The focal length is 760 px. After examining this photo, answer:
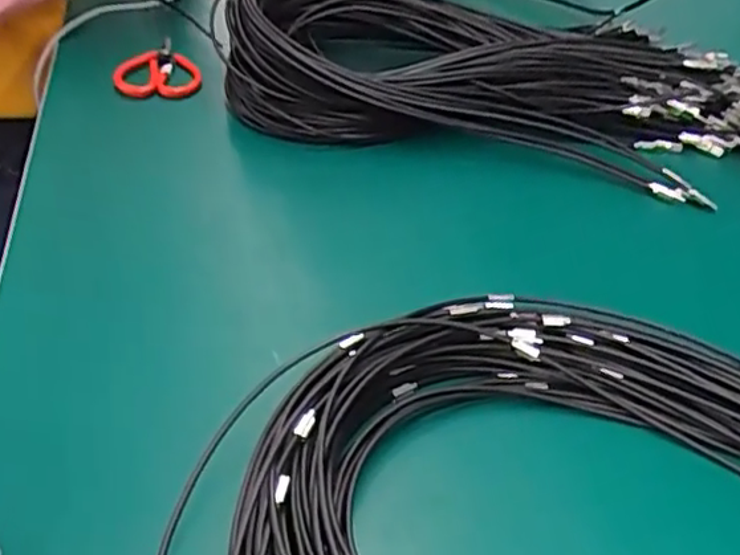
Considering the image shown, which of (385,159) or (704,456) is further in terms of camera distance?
(385,159)

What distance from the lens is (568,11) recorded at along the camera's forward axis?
0.984 m

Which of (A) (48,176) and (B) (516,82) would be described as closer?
(B) (516,82)

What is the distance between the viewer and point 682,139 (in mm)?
698

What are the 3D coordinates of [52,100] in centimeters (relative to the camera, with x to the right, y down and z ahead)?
(-36.8, -20.5, 88.3)

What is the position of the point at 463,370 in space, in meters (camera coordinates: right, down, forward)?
(0.056, 0.056, 0.455)

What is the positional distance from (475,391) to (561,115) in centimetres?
32.3

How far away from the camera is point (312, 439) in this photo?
385 mm

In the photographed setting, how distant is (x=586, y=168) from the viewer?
0.672 meters

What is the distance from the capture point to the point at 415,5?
2.436ft

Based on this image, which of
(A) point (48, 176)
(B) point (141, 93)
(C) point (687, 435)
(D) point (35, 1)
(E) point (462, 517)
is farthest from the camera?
(A) point (48, 176)

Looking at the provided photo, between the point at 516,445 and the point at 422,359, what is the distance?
73mm

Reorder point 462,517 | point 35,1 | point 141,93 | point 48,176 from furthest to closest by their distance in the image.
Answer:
point 48,176 > point 35,1 > point 141,93 > point 462,517

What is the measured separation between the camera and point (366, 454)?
0.408m

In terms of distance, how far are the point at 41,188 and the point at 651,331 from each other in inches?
32.44

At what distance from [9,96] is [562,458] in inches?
29.42

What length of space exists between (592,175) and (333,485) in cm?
41.6

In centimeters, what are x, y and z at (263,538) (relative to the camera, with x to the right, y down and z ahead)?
(-4.9, 12.0, 34.3)

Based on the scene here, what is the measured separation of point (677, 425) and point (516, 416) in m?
0.093

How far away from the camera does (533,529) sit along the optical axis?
391mm

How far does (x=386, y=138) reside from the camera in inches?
26.40

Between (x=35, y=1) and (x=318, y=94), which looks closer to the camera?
(x=318, y=94)

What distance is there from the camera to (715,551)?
0.376 meters
